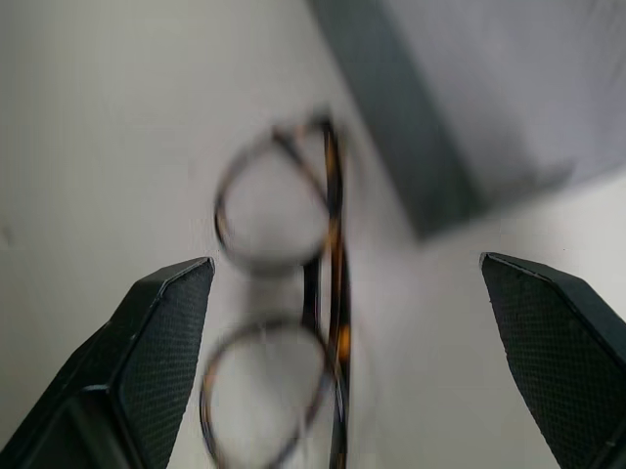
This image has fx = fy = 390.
**Question:** Given the spot at pixel [374, 424] and the spot at pixel [423, 53], return the one farther from the camera. Answer in a sentence.
**Answer:** The spot at pixel [423, 53] lies farther out.

**Question:** what is distance of the spot at pixel [586, 402] to the camera
Roughly is fine. Answer in a sentence.
**Answer:** Its depth is about 0.06 m.

**Question:** Which is the more distant of the spot at pixel [372, 97] and the spot at pixel [599, 343]? Answer in a sentence.
**Answer:** The spot at pixel [372, 97] is further away.

